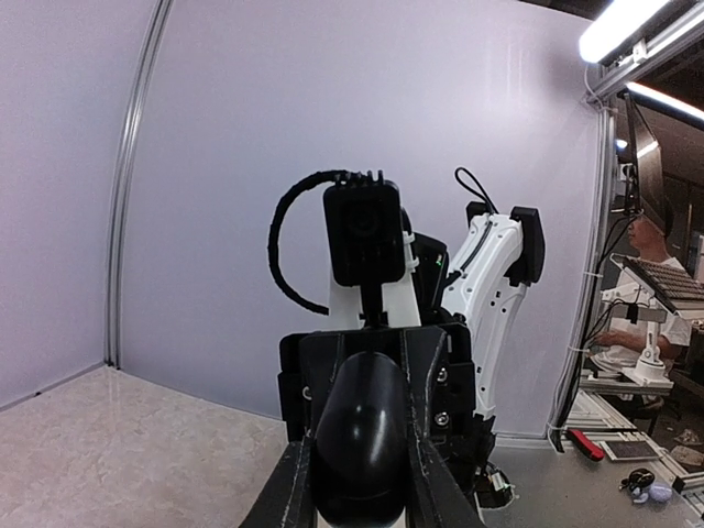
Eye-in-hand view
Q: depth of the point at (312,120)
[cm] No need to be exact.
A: 72 cm
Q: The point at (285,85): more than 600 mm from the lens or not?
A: yes
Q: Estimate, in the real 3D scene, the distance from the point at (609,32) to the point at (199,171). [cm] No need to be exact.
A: 82 cm
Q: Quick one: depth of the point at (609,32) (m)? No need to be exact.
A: 0.46 m
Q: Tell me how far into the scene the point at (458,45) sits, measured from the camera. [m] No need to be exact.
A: 0.67 m
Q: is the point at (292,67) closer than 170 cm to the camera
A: yes
